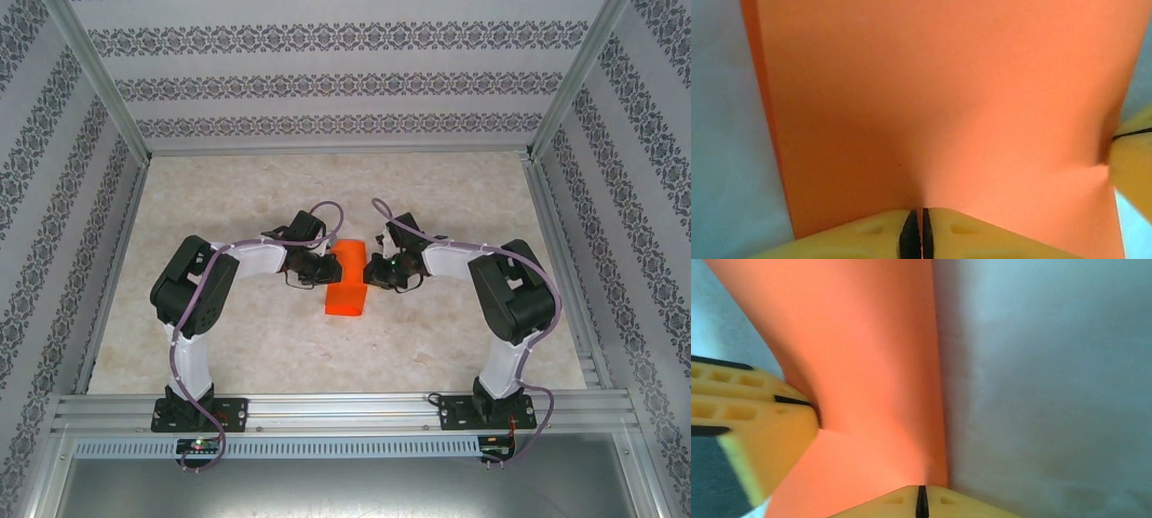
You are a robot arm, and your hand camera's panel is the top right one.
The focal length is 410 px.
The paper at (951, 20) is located 0.047 m from the end effector's fingertips.
